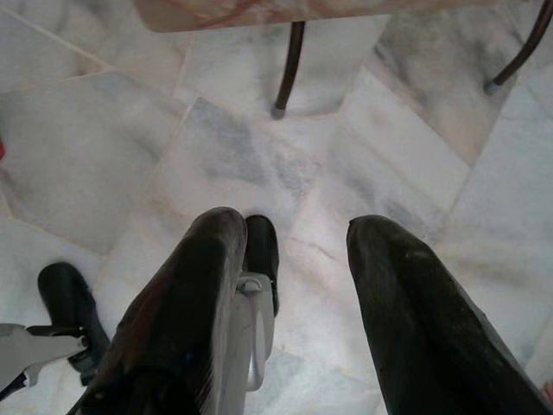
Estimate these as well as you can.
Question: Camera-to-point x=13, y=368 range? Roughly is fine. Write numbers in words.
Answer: forty-one centimetres

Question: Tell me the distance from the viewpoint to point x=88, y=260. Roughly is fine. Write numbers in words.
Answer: sixty-two centimetres

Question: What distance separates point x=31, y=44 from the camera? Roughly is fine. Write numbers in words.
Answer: sixty-two centimetres

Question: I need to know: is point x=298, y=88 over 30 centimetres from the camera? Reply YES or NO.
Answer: YES

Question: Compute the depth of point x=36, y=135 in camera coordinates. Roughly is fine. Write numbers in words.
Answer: sixty-one centimetres

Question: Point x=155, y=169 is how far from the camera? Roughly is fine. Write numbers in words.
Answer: sixty-four centimetres

